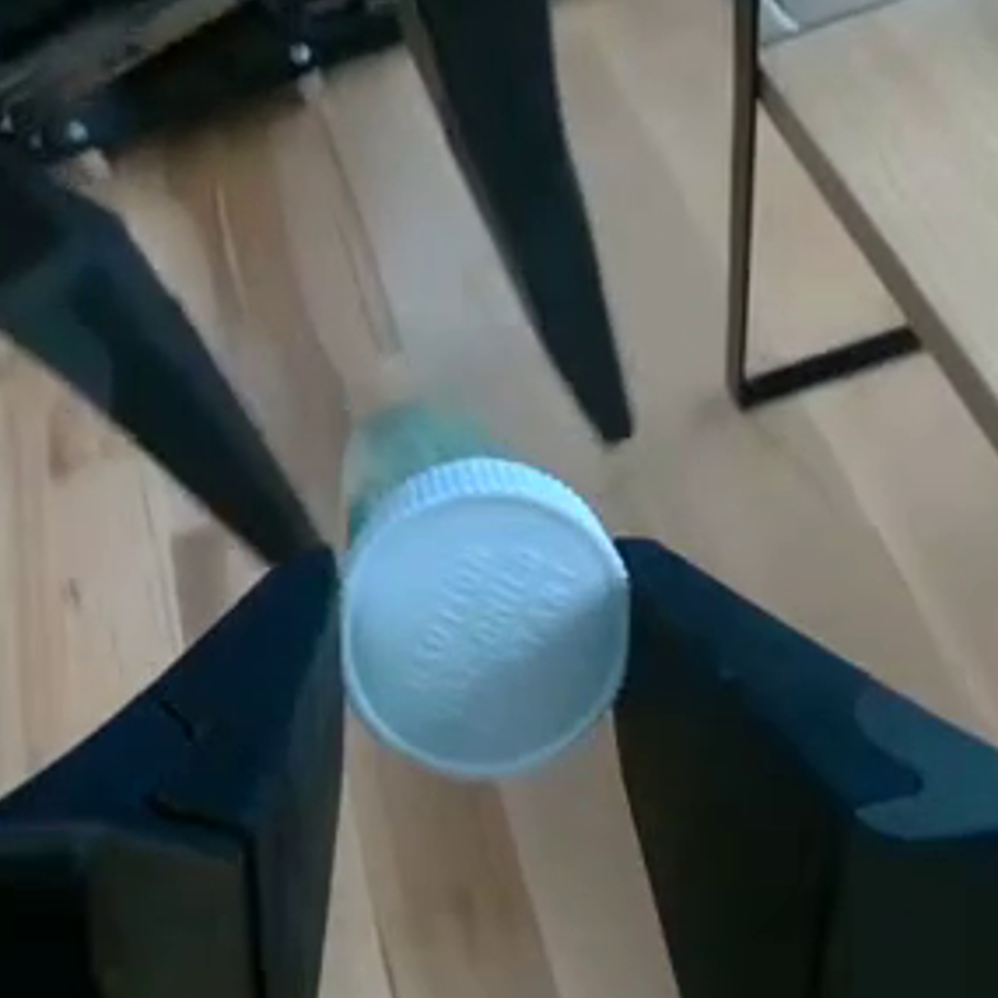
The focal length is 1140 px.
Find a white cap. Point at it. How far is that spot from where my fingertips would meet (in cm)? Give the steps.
Where the fingertips would meet: at (483, 590), depth ~ 10.9 cm
White cap: at (484, 583), depth ~ 9.7 cm
Forward = object depth - fingertip depth = 9.7 - 10.9 = -1.2 cm
Right of the fingertips ~ -0.1 cm
Down from the fingertips ~ -0.3 cm
Total distance = sqrt(forward**2 + right**2 + down**2) = sqrt((-1.2)**2 + (-0.1)**2 + (-0.3)**2) = 1.2 cm
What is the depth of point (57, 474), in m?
0.434
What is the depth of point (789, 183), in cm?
43.2
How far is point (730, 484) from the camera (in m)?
0.370
